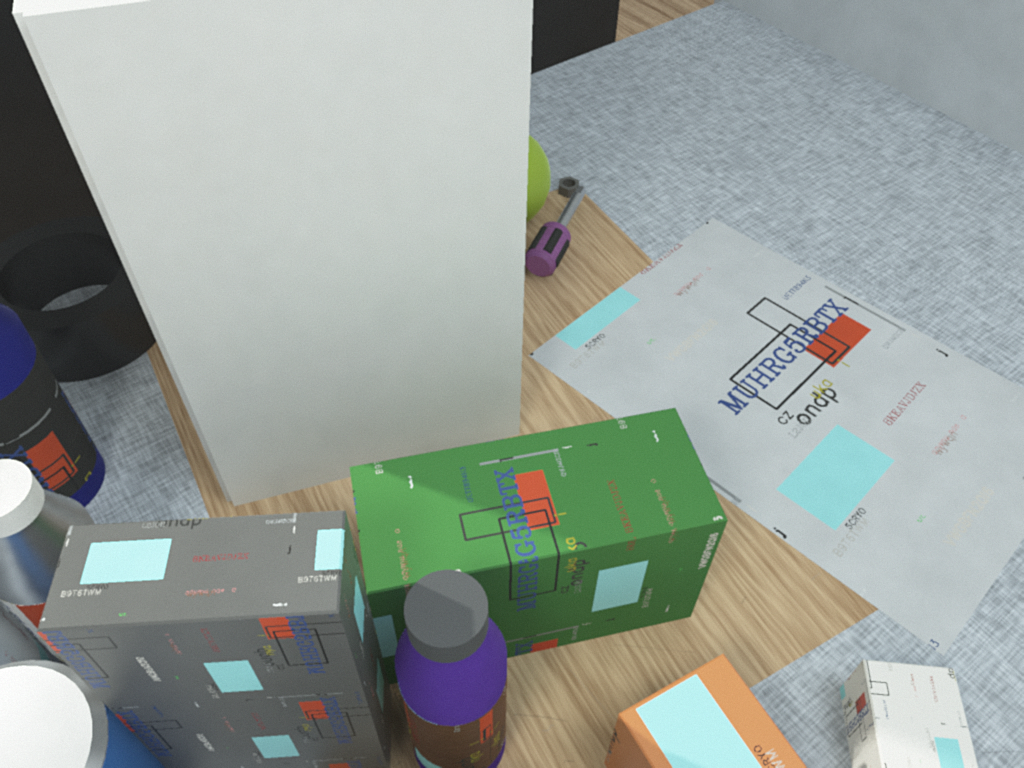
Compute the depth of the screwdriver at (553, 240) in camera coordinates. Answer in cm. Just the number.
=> 61.2
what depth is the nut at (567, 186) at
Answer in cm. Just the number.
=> 69.5
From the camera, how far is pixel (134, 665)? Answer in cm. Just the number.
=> 28.7
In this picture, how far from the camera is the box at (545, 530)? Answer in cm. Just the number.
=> 37.2
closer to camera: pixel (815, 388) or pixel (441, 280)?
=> pixel (441, 280)
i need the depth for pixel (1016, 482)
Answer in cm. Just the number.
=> 51.0
